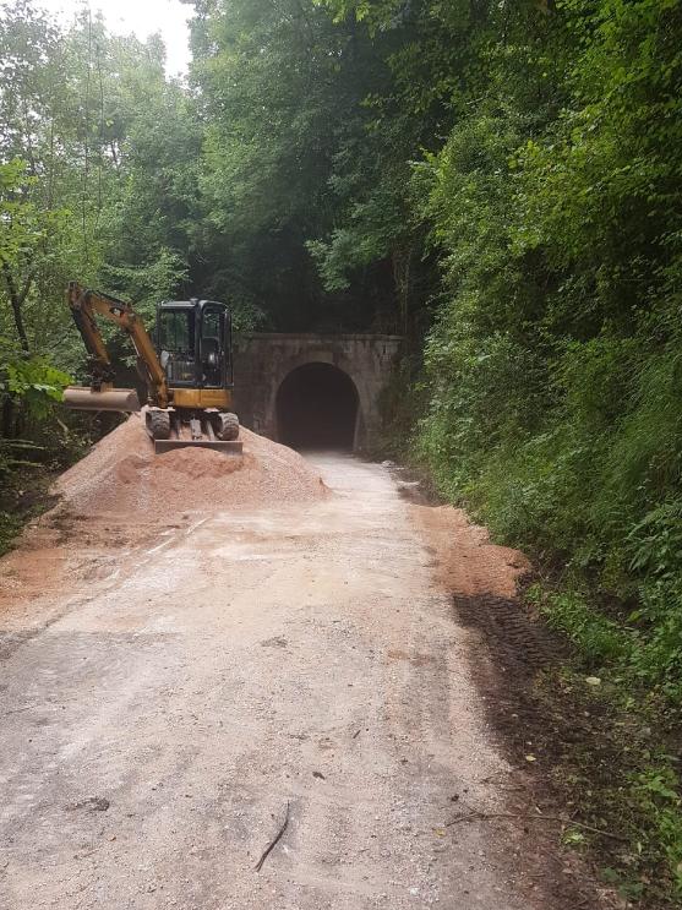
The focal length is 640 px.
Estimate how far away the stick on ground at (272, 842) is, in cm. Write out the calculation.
Edge pixels: (291, 803), (256, 872)
Actual size ≈ 34.2 cm
Size in the image = √((291 − 256)² + (872 − 803)²) = 77 px
Depth = focal length × actual size ÷ size in the image = 640 × 34.2 ÷ 77 = 284.3 cm
